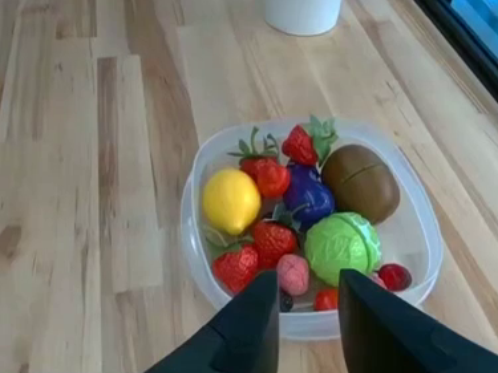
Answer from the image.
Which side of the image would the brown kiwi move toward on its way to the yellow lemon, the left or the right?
left

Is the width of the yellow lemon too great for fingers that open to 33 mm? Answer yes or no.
Yes

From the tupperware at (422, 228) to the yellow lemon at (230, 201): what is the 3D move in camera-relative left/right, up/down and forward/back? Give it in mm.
left by 153, up by 21 and back by 49

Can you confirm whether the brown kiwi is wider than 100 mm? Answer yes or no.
No

